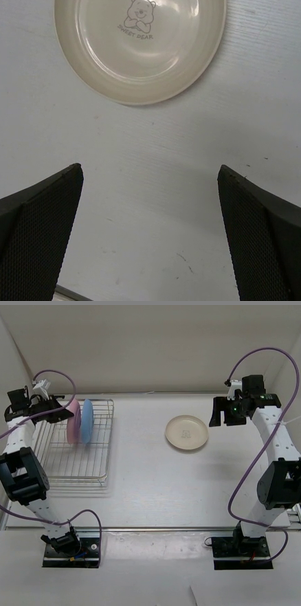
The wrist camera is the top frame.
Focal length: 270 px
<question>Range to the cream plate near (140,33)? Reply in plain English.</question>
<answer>It's roughly 31.8 cm from the lens.</answer>
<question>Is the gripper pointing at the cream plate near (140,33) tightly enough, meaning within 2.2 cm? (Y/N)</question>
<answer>N.</answer>
